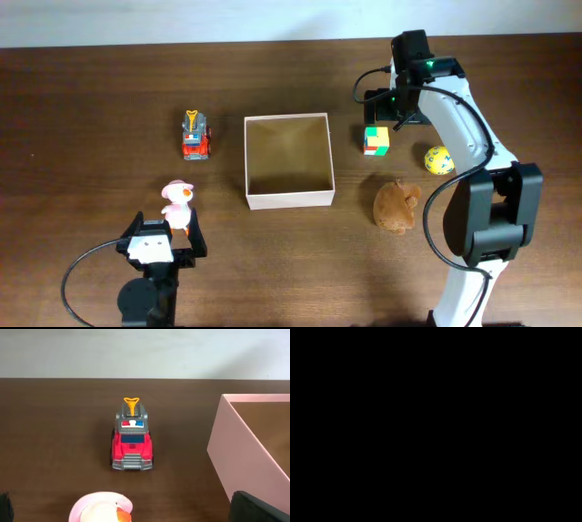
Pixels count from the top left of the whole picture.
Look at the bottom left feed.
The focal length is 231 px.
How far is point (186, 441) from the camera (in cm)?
39.9
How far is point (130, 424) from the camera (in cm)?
31.8
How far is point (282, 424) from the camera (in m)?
0.345
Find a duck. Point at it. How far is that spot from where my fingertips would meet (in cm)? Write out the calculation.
Where the fingertips would meet: at (120, 504), depth ~ 9.5 cm
Duck: at (99, 515), depth ~ 23.0 cm
Ahead = object depth - fingertip depth = 23.0 - 9.5 = 13.5 cm
Right of the fingertips ~ -2.2 cm
Down from the fingertips ~ 5.8 cm
Total distance = sqrt(ahead**2 + right**2 + down**2) = sqrt(13.5**2 + (-2.2)**2 + 5.8**2) = 14.9 cm
